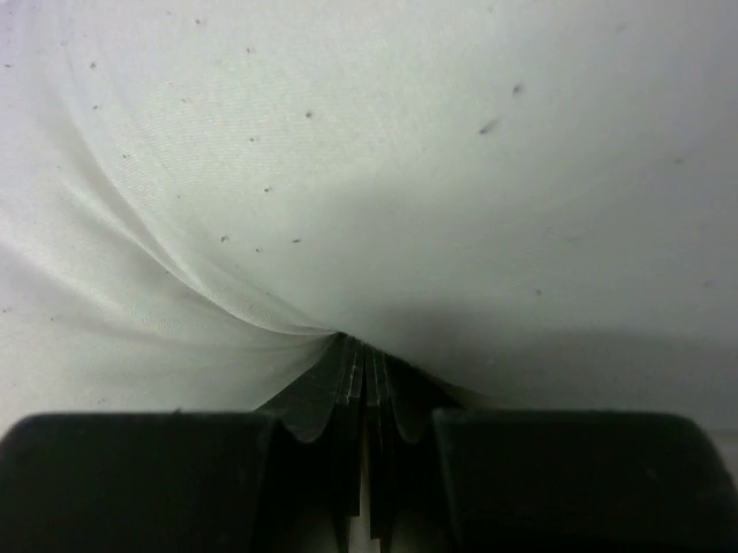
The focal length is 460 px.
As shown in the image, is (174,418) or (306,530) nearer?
(174,418)

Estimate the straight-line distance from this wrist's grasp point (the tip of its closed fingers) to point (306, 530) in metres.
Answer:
0.094

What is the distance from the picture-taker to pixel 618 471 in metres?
0.030

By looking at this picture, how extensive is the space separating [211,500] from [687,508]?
31 millimetres

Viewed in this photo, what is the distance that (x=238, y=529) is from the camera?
1.17 inches

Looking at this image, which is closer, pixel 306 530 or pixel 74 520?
pixel 74 520

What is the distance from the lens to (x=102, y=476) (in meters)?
0.030

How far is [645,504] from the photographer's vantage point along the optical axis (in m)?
0.029

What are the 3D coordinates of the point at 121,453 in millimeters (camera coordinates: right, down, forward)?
(-17, 12, 31)

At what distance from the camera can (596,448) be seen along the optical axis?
0.102 feet

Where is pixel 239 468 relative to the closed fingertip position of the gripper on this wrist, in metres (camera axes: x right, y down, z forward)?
(-0.006, -0.005, -0.118)

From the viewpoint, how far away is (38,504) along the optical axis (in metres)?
0.029

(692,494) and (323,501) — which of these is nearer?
(692,494)

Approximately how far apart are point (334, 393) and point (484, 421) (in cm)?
5.8

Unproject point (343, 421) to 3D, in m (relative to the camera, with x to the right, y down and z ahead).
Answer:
(-0.004, 0.025, 0.077)

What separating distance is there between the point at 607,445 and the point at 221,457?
2.7cm

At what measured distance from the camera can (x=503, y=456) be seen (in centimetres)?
3.1

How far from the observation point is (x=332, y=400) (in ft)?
0.275

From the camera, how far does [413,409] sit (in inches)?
3.12

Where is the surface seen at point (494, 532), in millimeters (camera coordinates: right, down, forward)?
(8, 16, 28)

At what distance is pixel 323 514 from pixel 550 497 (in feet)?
0.129
